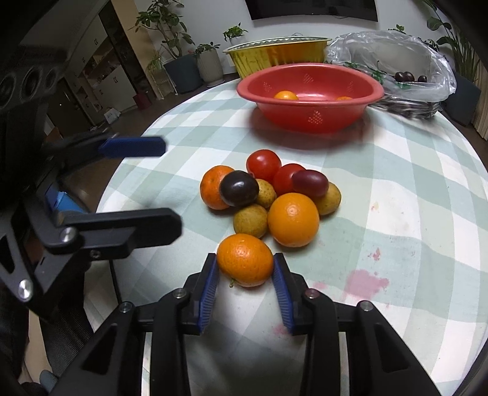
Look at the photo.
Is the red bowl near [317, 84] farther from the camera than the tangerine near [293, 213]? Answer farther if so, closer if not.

farther

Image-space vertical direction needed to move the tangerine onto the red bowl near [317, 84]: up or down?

up

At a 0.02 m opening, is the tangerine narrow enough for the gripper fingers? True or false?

false

